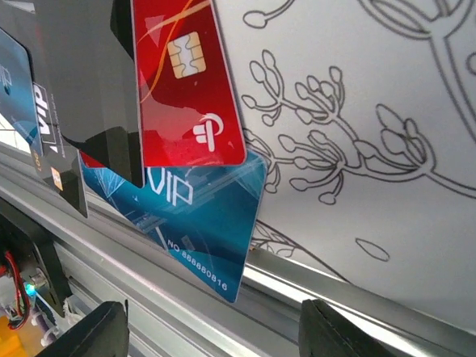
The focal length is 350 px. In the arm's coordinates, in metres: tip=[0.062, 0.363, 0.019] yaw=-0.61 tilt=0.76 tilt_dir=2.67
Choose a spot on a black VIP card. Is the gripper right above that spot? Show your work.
Black VIP card: at (86, 27)
Spot straight below the gripper: (257, 286)
Gap right in the picture ≈ -0.060 m
Gap up in the picture ≈ 0.069 m
Picture right, in the arm's axes = (cos(yaw), sin(yaw)) = (cos(-0.61), sin(-0.61)) = (0.820, -0.573)
Picture up, in the arm's axes = (-sin(yaw), cos(yaw)) = (0.573, 0.820)
Move = gap right * picture right + gap up * picture up = -0.060 * (0.820, -0.573) + 0.069 * (0.573, 0.820) = (-0.010, 0.091) m
Goal = tip + move = (0.062, 0.363) + (-0.010, 0.091) = (0.052, 0.454) m
Distance to move = sqrt((-0.010)^2 + 0.091^2) = 0.092 m
Lined up (within 0.02 m)? 0.092 >= 0.02, so no
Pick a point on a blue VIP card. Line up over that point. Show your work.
Blue VIP card: at (193, 207)
Spot straight below the gripper: (257, 286)
Gap right in the picture ≈ -0.020 m
Gap up in the picture ≈ 0.023 m
Picture right, in the arm's axes = (cos(yaw), sin(yaw)) = (cos(-0.61), sin(-0.61)) = (0.820, -0.573)
Picture up, in the arm's axes = (-sin(yaw), cos(yaw)) = (0.573, 0.820)
Move = gap right * picture right + gap up * picture up = -0.020 * (0.820, -0.573) + 0.023 * (0.573, 0.820) = (-0.003, 0.030) m
Goal = tip + move = (0.062, 0.363) + (-0.003, 0.030) = (0.059, 0.393) m
Distance to move = sqrt((-0.003)^2 + 0.030^2) = 0.030 m
Lined up before the move (within 0.02 m)? 0.030 >= 0.02, so no
